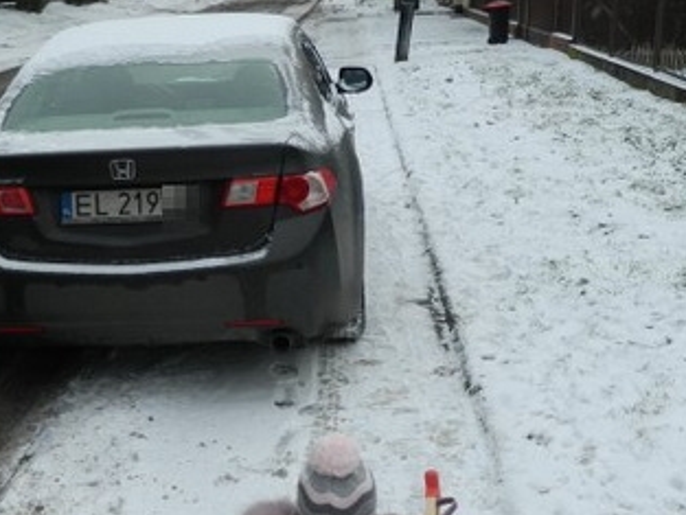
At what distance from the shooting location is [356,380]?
498cm

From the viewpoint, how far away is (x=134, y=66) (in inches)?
212

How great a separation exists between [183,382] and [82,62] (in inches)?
65.1

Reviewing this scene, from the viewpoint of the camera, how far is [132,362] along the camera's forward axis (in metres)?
5.28

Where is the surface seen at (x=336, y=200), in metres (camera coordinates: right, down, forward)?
(-0.03, -0.23, 4.76)

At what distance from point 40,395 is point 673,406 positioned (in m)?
2.63

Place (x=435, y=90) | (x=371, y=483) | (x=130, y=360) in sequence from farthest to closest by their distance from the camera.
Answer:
(x=435, y=90) → (x=130, y=360) → (x=371, y=483)

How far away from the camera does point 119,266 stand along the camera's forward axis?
4470mm

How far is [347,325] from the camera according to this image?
5003mm

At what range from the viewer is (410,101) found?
14589 millimetres

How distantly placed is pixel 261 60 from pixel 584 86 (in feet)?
32.7

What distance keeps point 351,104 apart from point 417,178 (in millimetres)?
5329

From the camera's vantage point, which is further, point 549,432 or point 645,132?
point 645,132

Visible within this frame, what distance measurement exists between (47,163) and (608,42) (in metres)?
13.8

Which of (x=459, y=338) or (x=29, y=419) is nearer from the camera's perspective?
(x=29, y=419)

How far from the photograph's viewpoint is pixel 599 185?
28.1 feet

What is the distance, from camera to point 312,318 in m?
4.63

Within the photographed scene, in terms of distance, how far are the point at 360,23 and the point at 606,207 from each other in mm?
26767

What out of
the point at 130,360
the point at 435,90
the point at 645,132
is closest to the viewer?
the point at 130,360

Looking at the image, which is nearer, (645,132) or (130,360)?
(130,360)

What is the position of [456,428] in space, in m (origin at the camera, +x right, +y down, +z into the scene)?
(0.44, 0.67, 4.49)

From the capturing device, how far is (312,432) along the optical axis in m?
4.39

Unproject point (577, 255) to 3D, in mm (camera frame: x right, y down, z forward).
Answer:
(1317, -4, 6682)
